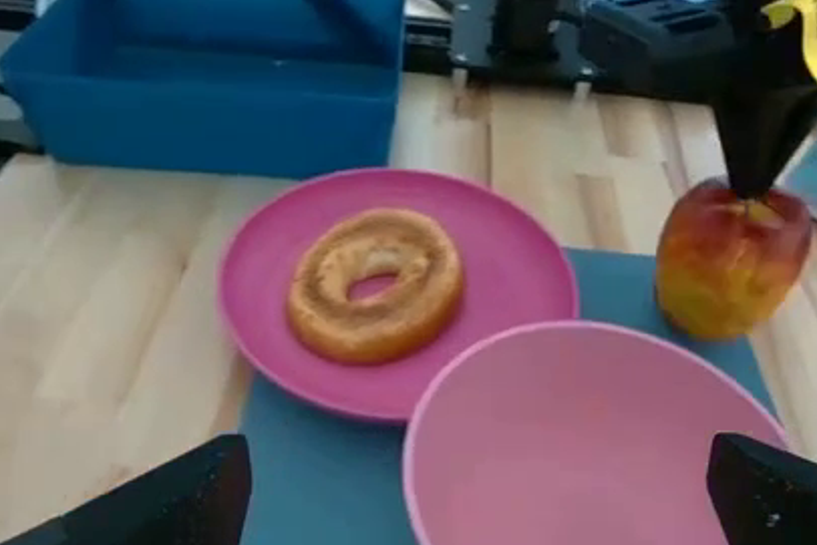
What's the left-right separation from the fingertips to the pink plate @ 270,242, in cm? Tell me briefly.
Maybe 10.0 cm to the left.
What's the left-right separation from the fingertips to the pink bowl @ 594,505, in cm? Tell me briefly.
Maybe 6.2 cm to the right.
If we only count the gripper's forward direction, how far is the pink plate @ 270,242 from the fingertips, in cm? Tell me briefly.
About 27.4 cm, forward only.
